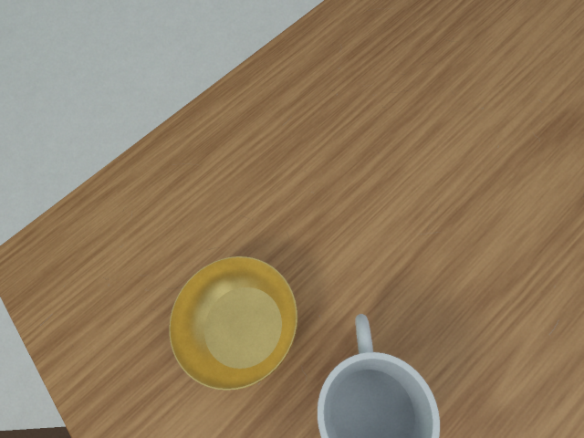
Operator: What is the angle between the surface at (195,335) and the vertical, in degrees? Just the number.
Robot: 43
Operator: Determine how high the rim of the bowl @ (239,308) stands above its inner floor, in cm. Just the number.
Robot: 3.8
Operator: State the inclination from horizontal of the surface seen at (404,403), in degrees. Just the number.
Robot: 0
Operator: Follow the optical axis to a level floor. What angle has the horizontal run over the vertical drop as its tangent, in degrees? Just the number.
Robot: 27
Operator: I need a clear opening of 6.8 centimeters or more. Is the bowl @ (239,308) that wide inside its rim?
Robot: yes
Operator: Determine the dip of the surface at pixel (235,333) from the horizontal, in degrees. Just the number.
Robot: 0
